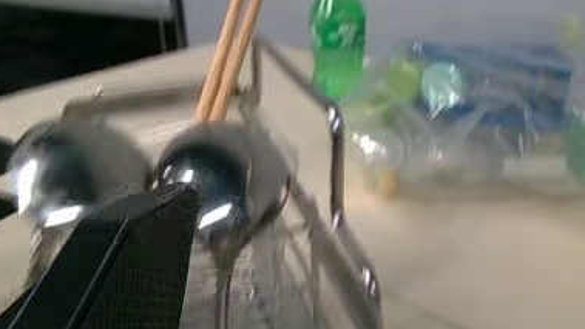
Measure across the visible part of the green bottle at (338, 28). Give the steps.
Physical span ≈ 5.6 cm
Endpoints: (311, 28), (365, 28)
Span in the image = 365 - 311 = 54 px
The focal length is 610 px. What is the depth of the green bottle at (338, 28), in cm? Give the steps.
Depth = focal length · physical span / span in the image = 610 · 5.6 / 54 = 63.3 cm
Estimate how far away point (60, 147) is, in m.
0.185
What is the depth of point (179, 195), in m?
0.091
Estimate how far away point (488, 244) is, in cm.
43.1
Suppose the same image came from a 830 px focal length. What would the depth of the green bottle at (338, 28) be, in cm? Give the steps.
Depth = focal length · physical span / span in the image = 830 · 5.6 / 54 = 86.1 cm
